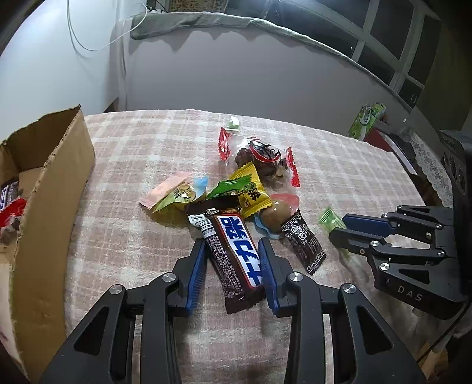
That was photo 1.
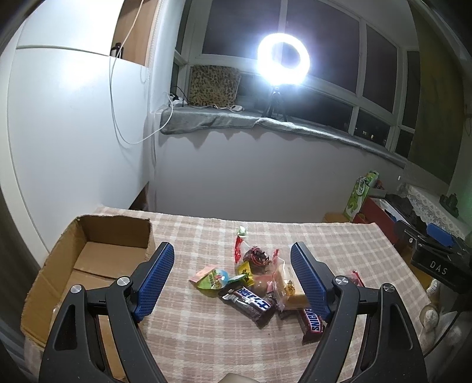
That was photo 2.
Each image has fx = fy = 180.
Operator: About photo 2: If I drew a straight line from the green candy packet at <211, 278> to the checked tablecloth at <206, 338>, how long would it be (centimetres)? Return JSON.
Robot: {"estimate_cm": 9.4}
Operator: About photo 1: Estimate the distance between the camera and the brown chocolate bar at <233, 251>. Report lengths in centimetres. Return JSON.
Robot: {"estimate_cm": 10.9}
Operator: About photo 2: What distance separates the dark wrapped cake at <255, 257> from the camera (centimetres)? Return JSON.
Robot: {"estimate_cm": 29.0}
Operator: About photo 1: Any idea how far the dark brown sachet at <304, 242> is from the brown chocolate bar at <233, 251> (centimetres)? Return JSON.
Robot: {"estimate_cm": 6.1}
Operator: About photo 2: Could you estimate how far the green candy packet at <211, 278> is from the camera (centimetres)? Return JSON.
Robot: {"estimate_cm": 25.3}
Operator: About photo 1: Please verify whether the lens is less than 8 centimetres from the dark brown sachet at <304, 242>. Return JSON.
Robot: {"estimate": false}
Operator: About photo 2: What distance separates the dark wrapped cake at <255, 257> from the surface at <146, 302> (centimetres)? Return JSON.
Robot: {"estimate_cm": 24.1}
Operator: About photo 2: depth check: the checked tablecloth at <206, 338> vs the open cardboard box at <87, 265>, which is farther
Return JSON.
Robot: {"estimate": "open cardboard box"}
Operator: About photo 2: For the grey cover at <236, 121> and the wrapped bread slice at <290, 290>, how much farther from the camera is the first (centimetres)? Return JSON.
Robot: {"estimate_cm": 48.6}
